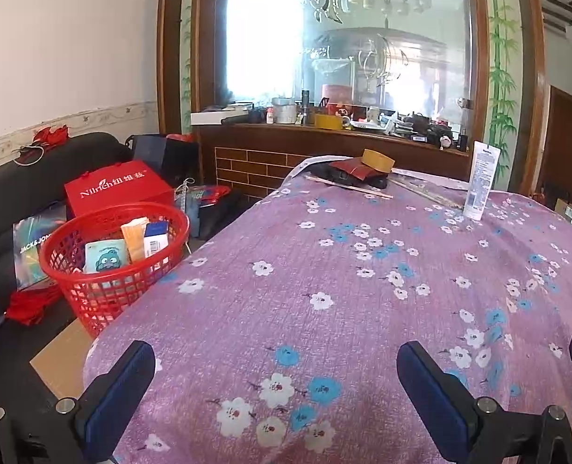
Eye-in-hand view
Q1. Give me the depth of the surface at (515, 199). Report lengths in millimetres. Digits only.
A1. 683

Q2. Give me the depth of the surface at (318, 311). Report lengths in millimetres. Digits only.
A2. 255

Q3. Give me the depth of the surface at (440, 61). Report lengths in millimetres. Digits only.
A3. 900

Q4. Give me the depth of the surface at (172, 339). Report lengths in millimetres. Digits only.
A4. 205

Q5. Give me the depth of the surface at (198, 231). Report lengths in millimetres. Digits only.
A5. 1017

Q6. Give me the depth of the surface at (206, 301). Report lengths in millimetres. Digits only.
A6. 254

